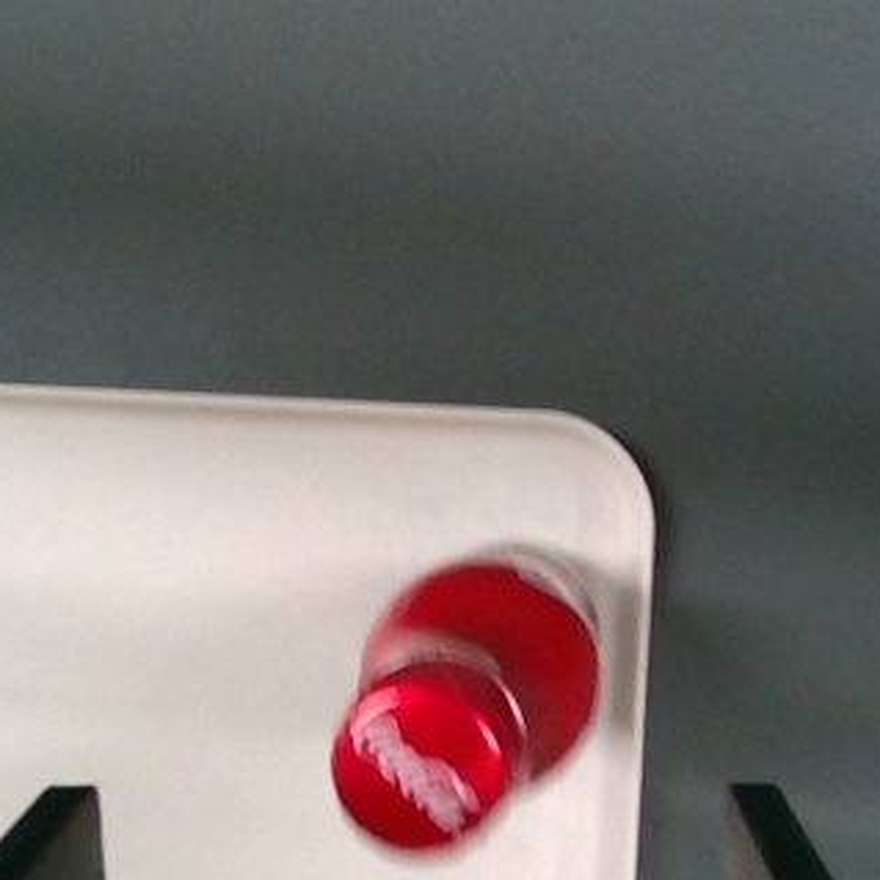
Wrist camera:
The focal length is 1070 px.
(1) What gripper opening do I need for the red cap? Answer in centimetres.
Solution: 3.4 cm
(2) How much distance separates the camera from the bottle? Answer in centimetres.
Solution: 18.9 cm
